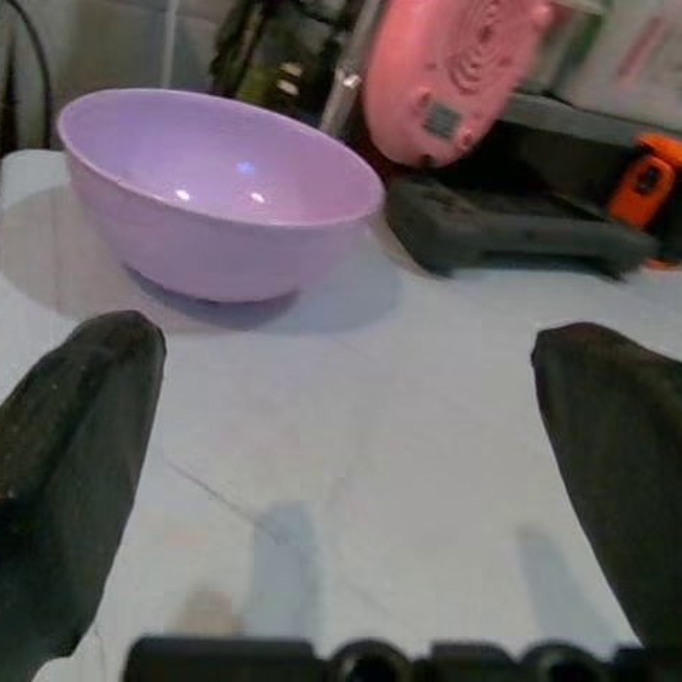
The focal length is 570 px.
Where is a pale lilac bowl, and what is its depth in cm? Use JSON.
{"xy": [225, 199], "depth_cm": 31.4}
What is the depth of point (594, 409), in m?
0.084
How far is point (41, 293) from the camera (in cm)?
24.6
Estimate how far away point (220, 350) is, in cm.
24.8
